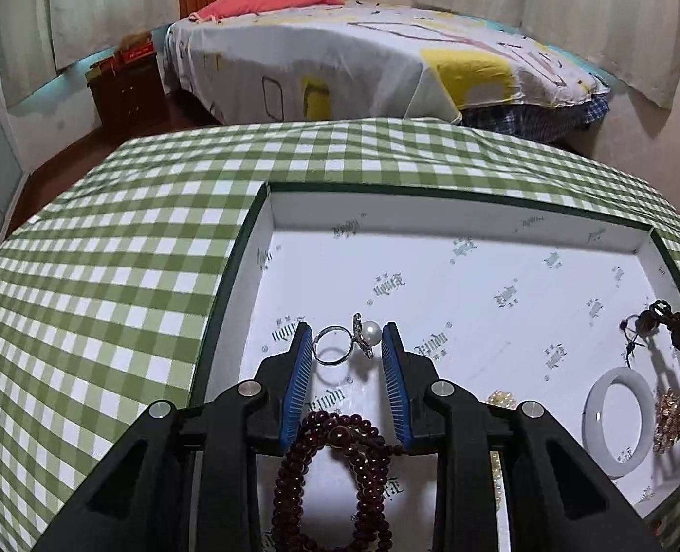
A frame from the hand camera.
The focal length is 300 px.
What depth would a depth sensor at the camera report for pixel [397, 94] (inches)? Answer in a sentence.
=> The camera is 13.2 inches from pixel [397, 94].
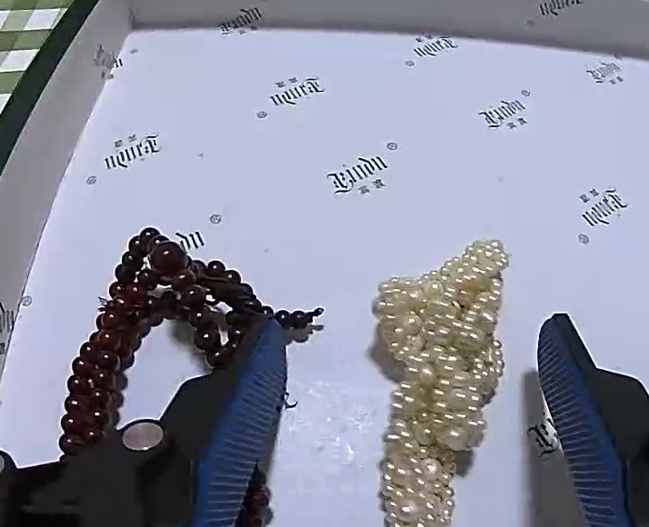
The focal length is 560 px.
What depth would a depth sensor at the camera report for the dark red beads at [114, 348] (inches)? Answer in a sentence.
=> The camera is 4.9 inches from the dark red beads at [114, 348].
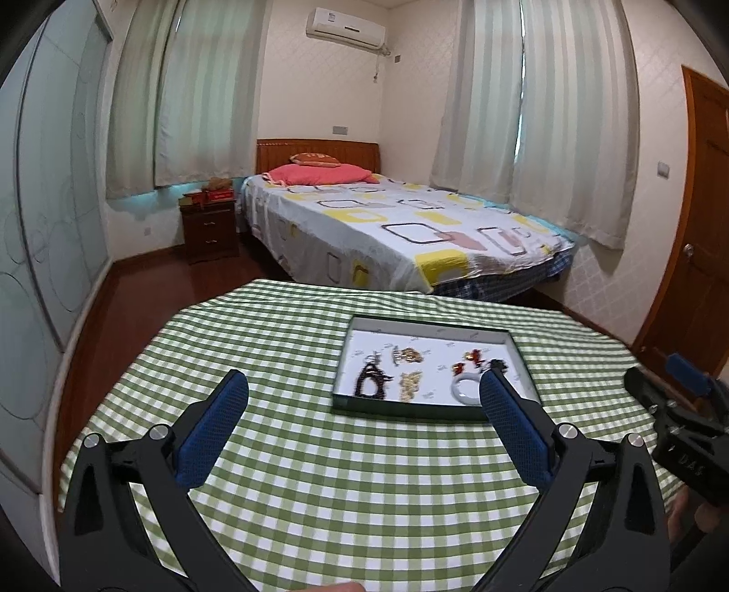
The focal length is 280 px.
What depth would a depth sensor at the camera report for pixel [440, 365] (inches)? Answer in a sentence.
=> The camera is 18.9 inches from pixel [440, 365].
